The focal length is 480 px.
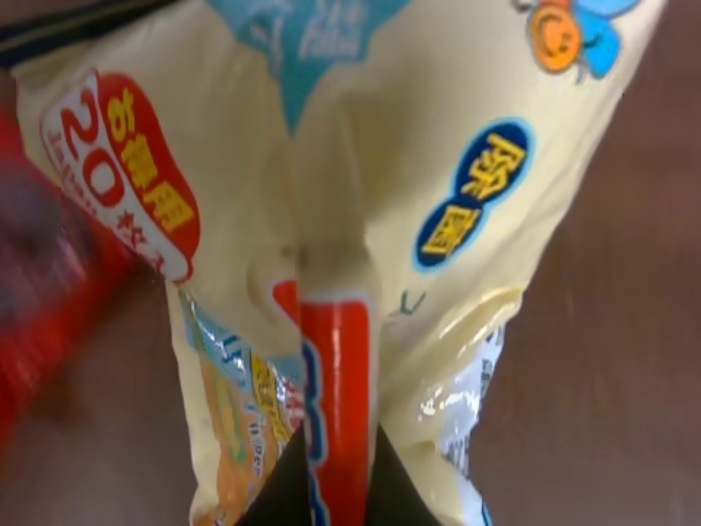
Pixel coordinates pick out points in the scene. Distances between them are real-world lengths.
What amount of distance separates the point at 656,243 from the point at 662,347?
0.04m

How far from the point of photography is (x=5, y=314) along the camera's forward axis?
0.20 meters

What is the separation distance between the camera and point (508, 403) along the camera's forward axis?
0.636ft

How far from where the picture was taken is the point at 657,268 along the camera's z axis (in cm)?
20.0

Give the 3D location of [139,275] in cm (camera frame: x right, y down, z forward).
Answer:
(-10.2, 0.6, 22.5)

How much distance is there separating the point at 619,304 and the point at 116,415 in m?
0.23

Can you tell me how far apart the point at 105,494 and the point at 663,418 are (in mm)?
233

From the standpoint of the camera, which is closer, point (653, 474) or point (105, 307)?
point (653, 474)

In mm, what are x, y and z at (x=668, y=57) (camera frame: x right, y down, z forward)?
(148, -96, 222)

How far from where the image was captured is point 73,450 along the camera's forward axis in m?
0.21

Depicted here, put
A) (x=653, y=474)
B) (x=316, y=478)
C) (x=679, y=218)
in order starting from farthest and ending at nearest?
(x=679, y=218) → (x=653, y=474) → (x=316, y=478)

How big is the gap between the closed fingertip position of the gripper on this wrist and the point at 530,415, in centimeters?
12.6

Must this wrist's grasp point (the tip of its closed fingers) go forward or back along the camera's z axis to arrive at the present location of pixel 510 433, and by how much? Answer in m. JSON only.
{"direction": "forward", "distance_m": 0.096}

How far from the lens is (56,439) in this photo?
21.2cm

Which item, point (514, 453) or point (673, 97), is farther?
point (673, 97)

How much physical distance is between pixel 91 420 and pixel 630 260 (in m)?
0.25

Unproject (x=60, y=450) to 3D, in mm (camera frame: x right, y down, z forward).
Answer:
(-132, 86, 211)

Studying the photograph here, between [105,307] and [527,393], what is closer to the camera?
[527,393]

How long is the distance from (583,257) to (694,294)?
4.5 centimetres

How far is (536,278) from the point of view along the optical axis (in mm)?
204

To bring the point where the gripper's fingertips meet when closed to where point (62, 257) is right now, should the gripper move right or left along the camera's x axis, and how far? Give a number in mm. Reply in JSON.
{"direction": "left", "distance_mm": 125}

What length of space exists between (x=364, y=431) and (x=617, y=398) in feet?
0.54

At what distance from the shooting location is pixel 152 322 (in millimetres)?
221

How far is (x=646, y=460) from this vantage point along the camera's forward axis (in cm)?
18.3

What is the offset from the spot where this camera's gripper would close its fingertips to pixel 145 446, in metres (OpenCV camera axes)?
(-0.088, 0.047, 0.112)

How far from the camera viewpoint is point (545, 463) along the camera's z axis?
187 mm

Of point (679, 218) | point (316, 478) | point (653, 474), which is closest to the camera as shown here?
point (316, 478)
